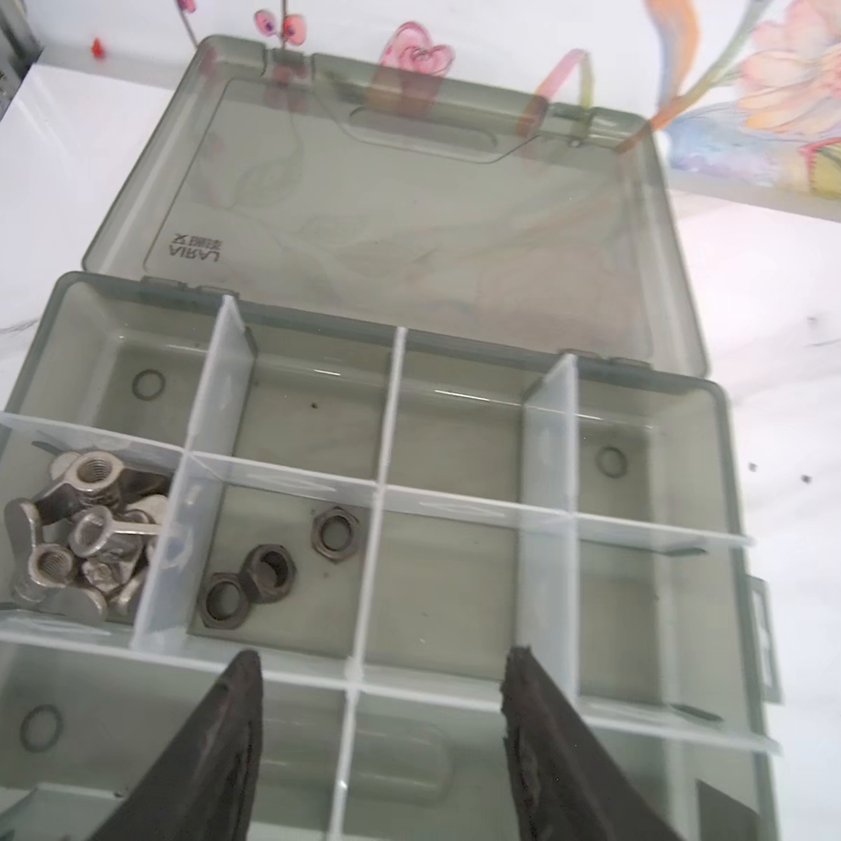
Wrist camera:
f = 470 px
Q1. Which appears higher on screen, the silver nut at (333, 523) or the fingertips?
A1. The silver nut at (333, 523) is higher in the camera image.

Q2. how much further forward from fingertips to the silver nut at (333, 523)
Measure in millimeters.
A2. Looks like 114 mm.

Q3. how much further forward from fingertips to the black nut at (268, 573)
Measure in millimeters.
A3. Looks like 97 mm.

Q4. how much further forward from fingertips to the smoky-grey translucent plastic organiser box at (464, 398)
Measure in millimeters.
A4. Looks like 163 mm.

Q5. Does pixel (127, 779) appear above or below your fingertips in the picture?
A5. In the picture, pixel (127, 779) is below the fingertips.

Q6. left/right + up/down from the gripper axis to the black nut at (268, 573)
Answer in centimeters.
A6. The sideways and vertical offset from the gripper's axis to the black nut at (268, 573) is 5.0 cm to the left and 6.8 cm down.

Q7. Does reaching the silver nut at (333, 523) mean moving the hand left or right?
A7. I'd say left.

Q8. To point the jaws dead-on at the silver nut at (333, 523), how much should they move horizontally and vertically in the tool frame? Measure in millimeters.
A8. It's 22 mm to the left and 56 mm down.

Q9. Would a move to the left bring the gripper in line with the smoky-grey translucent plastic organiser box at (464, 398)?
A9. Nope.

